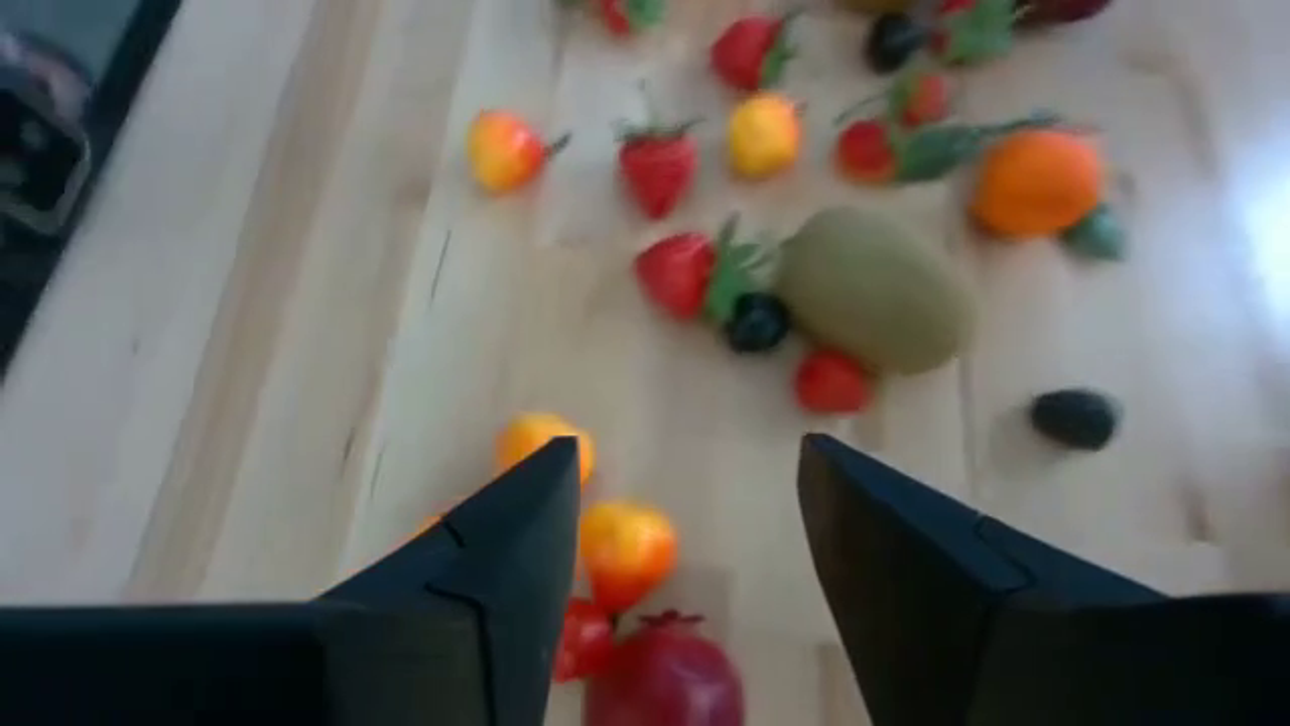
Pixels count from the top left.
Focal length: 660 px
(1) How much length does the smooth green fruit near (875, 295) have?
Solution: 7.1 cm
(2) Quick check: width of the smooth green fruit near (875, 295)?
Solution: 4.5 cm
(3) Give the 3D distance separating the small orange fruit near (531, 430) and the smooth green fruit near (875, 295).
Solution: 12.5 cm
